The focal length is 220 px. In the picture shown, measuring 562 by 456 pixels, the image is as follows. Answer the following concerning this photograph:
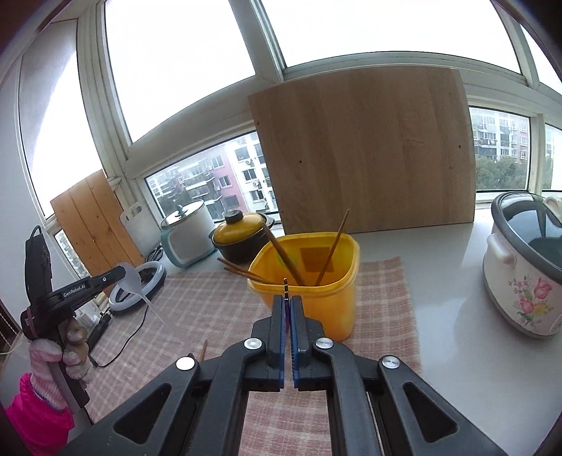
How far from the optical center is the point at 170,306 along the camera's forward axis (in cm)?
50.1

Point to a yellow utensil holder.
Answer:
[316, 281]

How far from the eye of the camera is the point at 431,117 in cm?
34.6

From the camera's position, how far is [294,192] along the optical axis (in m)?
0.542

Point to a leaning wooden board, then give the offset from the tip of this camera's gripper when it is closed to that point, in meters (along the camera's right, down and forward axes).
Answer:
(365, 151), offset (0.189, -0.251, 0.312)

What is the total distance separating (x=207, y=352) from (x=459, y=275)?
514 mm

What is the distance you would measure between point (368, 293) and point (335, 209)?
0.244 metres

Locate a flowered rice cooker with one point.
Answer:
(523, 267)

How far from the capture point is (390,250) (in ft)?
1.477

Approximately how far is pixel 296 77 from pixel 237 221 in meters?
0.424

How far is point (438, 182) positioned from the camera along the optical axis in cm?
41.5

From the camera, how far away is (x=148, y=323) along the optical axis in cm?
46.0

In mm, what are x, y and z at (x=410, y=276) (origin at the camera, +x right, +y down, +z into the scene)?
(250, 64, 370)

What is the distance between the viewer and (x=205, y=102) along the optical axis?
499mm

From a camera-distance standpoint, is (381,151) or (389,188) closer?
(381,151)

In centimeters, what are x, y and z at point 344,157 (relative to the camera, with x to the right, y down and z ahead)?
(14.3, -20.3, 46.4)

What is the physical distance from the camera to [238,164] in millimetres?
672

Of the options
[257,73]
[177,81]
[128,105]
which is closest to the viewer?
[257,73]

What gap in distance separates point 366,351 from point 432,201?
1.316 ft

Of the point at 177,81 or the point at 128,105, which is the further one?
the point at 128,105
